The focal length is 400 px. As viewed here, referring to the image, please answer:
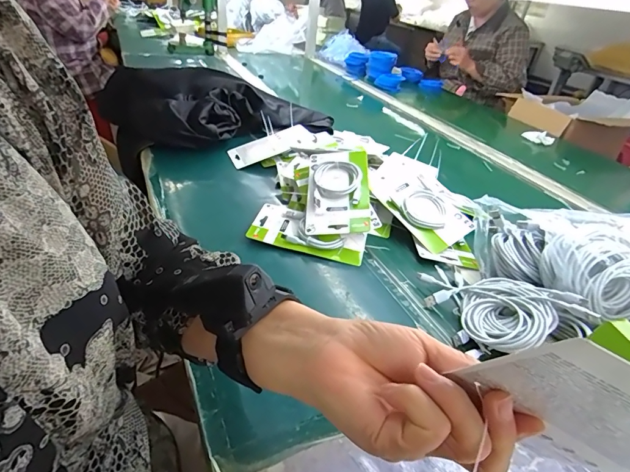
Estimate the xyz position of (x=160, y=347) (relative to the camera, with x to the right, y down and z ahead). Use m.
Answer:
(-0.133, 0.096, 0.346)

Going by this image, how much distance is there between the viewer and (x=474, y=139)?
1.166 meters

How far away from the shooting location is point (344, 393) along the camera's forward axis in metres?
0.223

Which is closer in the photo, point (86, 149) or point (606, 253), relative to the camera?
point (86, 149)

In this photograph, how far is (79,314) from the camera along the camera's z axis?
0.692ft

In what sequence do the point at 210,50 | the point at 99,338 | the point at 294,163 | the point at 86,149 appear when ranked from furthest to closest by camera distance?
the point at 210,50, the point at 294,163, the point at 86,149, the point at 99,338

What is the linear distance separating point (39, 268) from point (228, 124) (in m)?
0.788

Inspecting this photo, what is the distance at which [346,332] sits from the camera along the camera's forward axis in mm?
251

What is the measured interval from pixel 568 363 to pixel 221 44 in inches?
79.74

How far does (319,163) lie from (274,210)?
11.7 cm

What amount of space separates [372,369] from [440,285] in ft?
1.128

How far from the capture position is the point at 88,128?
0.258 metres

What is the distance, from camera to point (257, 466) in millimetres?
336

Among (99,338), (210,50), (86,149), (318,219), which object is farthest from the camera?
(210,50)

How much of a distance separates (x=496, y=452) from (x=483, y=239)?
44.9cm

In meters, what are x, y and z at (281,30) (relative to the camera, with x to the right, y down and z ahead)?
(-0.168, -1.041, 2.023)

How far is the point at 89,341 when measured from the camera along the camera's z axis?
0.714ft

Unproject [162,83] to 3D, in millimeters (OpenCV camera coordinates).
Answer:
(-355, -353, 929)

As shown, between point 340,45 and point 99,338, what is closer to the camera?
point 99,338

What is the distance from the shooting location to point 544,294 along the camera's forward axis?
48.5 cm

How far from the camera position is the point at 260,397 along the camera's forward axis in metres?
0.389

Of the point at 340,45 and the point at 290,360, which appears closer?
the point at 290,360

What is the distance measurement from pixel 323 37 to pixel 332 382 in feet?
8.342
